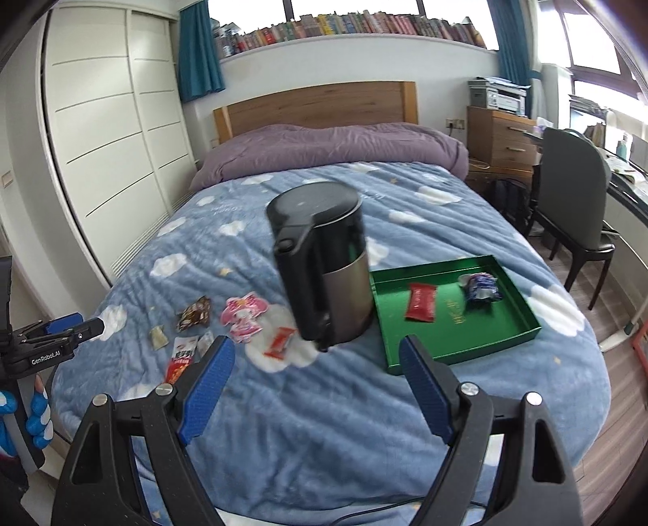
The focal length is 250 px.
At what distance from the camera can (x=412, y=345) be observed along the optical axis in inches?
4.03

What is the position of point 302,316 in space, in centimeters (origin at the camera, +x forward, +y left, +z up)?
(29.4, 1.7, -5.3)

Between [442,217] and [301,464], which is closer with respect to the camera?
[301,464]

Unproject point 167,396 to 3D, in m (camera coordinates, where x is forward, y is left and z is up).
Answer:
(0.069, 0.053, -0.045)

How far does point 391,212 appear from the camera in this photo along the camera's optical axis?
0.716 meters

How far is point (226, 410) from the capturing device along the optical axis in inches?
13.07

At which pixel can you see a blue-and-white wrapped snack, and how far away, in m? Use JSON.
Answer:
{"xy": [480, 286], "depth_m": 0.391}

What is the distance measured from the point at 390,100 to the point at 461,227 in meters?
1.394

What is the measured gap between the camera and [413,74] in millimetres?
1325

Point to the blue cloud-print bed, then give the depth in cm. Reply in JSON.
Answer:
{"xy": [324, 425], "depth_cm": 29.2}

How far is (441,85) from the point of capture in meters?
1.333

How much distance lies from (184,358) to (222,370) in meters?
0.397

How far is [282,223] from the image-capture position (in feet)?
0.955

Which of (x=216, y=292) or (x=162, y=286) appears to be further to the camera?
(x=162, y=286)

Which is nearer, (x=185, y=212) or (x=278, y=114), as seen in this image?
(x=185, y=212)

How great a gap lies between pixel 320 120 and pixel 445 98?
1012 mm

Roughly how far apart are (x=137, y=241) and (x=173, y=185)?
56.3 cm

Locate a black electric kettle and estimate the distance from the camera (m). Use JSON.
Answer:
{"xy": [324, 267], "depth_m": 0.318}

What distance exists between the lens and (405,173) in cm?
100.4

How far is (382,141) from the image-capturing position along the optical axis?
45.57 inches

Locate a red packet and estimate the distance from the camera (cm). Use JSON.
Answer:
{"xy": [422, 308], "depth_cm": 42.3}

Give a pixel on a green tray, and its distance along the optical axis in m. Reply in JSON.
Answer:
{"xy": [523, 336], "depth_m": 0.304}
